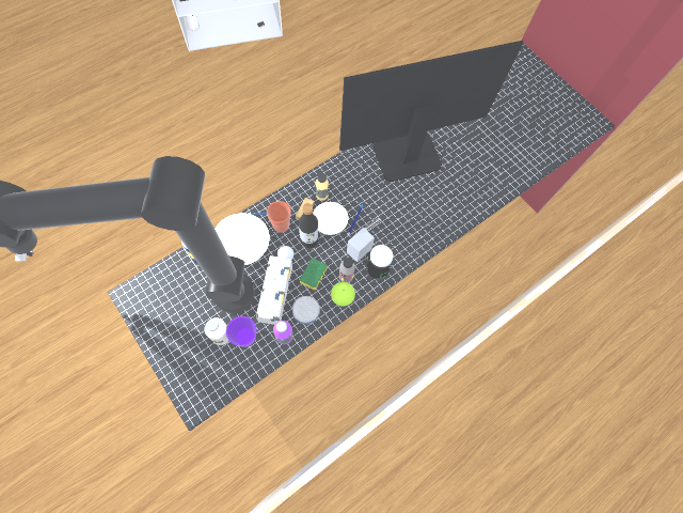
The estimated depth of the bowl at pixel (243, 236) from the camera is 157 cm.
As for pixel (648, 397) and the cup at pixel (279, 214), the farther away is pixel (648, 397).
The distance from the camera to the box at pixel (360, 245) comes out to 148 cm.
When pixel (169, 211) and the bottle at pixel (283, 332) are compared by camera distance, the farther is the bottle at pixel (283, 332).
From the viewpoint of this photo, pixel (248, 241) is 156 cm away.
